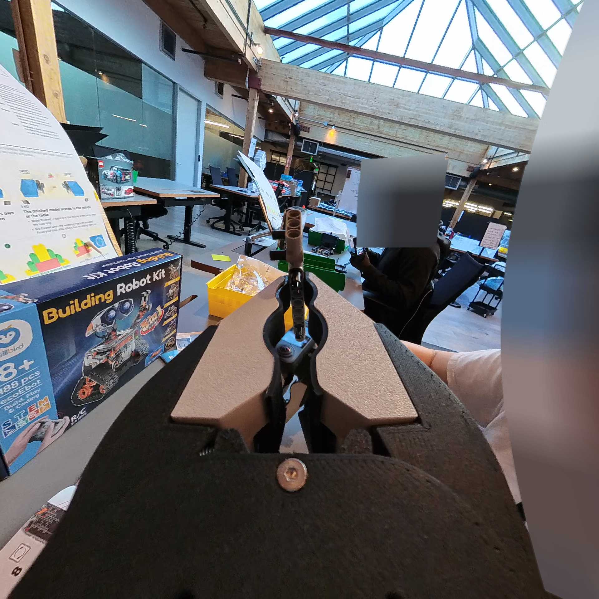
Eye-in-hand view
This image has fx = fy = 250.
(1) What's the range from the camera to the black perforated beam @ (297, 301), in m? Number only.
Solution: 0.14
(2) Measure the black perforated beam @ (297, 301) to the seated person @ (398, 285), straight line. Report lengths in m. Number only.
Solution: 1.16
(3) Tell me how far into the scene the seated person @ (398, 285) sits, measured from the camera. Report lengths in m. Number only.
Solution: 1.20
